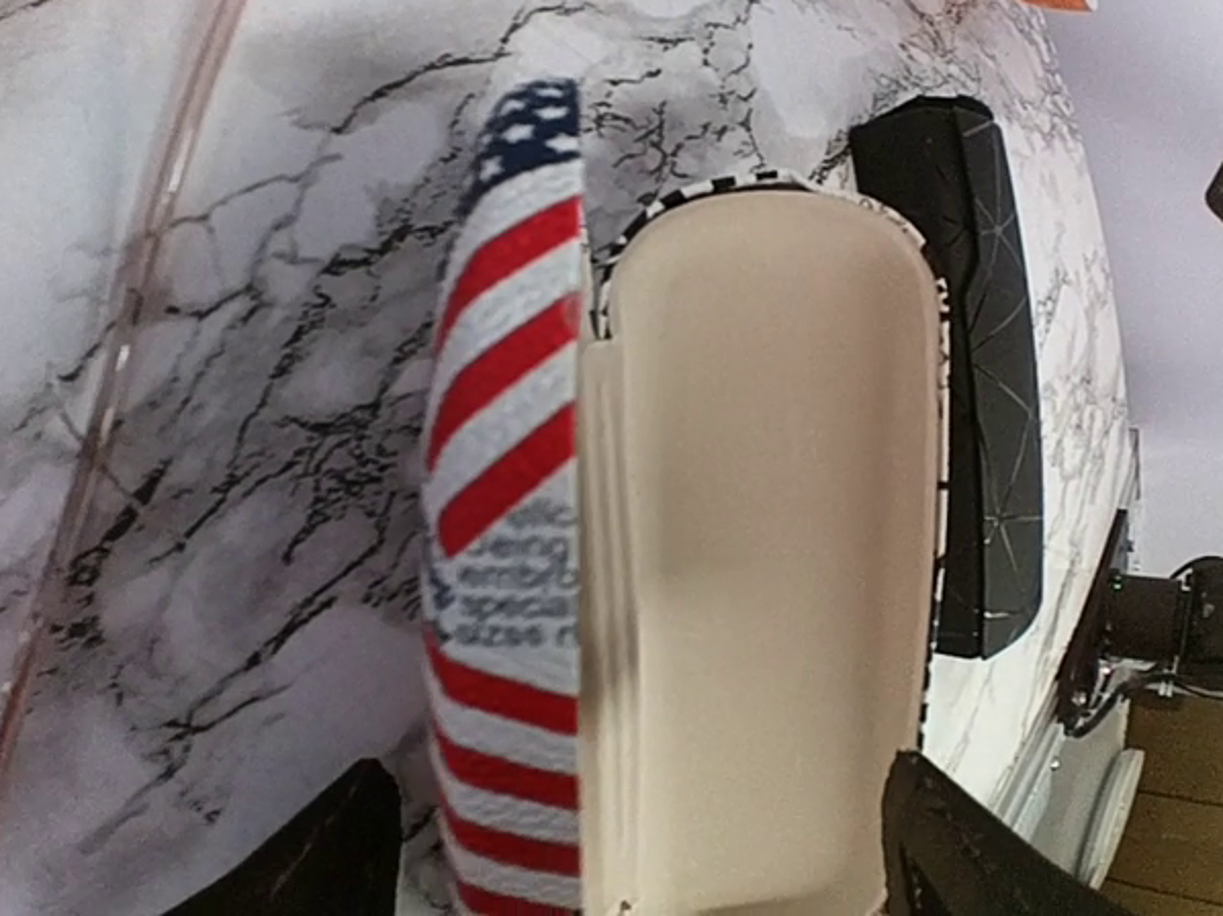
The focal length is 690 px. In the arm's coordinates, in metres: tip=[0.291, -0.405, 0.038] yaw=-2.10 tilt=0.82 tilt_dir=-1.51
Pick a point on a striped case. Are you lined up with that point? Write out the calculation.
Striped case: pixel (765, 548)
Going straight down, the gripper lands at: (533, 738)
Error right in the picture: about 0.032 m
Error up in the picture: about 0.034 m
Picture right, in the arm's axes = (cos(yaw), sin(yaw)) = (cos(-2.10), sin(-2.10)) = (-0.505, -0.863)
Picture up, in the arm's axes = (-sin(yaw), cos(yaw)) = (0.863, -0.505)
Move = error right * picture right + error up * picture up = 0.032 * (-0.505, -0.863) + 0.034 * (0.863, -0.505) = (0.013, -0.045) m
New position = tip + move = (0.291, -0.405) + (0.013, -0.045) = (0.304, -0.450) m
Length of the move = sqrt(0.013^2 + (-0.045)^2) = 0.047 m
Lined up (within 0.02 m)? 0.047 >= 0.02, so no
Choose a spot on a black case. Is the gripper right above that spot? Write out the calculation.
Black case: pixel (978, 385)
Going straight down, the gripper lands at: (533, 738)
Error right in the picture: about 0.120 m
Error up in the picture: about 0.066 m
Picture right, in the arm's axes = (cos(yaw), sin(yaw)) = (cos(-2.10), sin(-2.10)) = (-0.505, -0.863)
Picture up, in the arm's axes = (-sin(yaw), cos(yaw)) = (0.863, -0.505)
Move = error right * picture right + error up * picture up = 0.120 * (-0.505, -0.863) + 0.066 * (0.863, -0.505) = (-0.004, -0.137) m
New position = tip + move = (0.291, -0.405) + (-0.004, -0.137) = (0.287, -0.542) m
Length of the move = sqrt((-0.004)^2 + (-0.137)^2) = 0.137 m
Lined up (within 0.02 m)? 0.137 >= 0.02, so no
